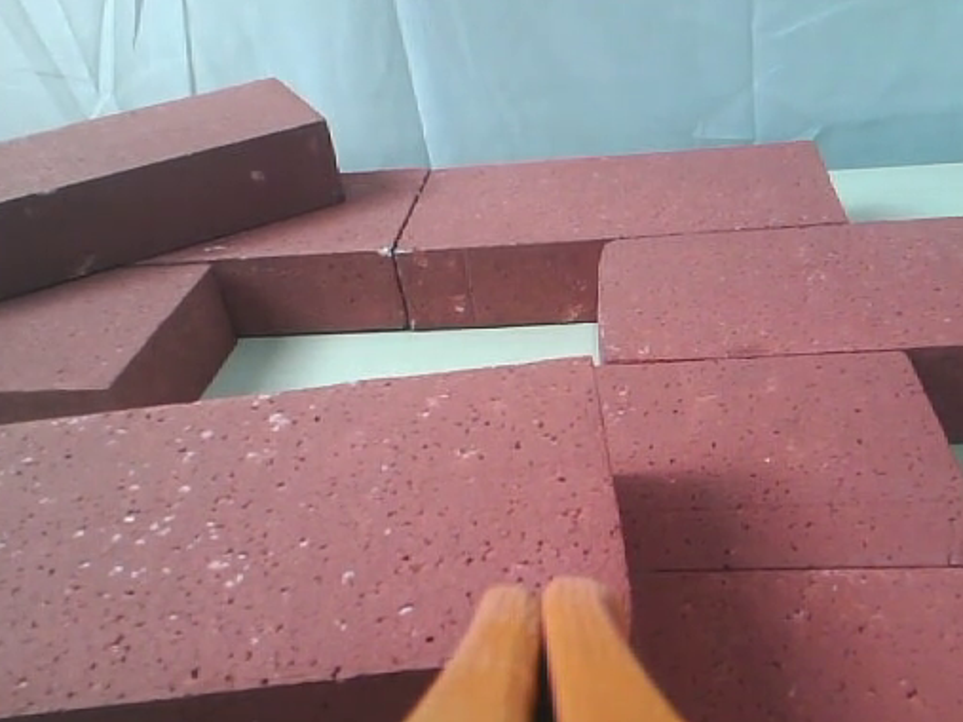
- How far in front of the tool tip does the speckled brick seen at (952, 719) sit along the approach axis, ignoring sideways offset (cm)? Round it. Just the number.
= 10
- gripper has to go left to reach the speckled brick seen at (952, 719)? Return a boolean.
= False
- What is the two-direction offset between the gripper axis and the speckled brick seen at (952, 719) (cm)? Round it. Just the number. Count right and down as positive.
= 11, 9
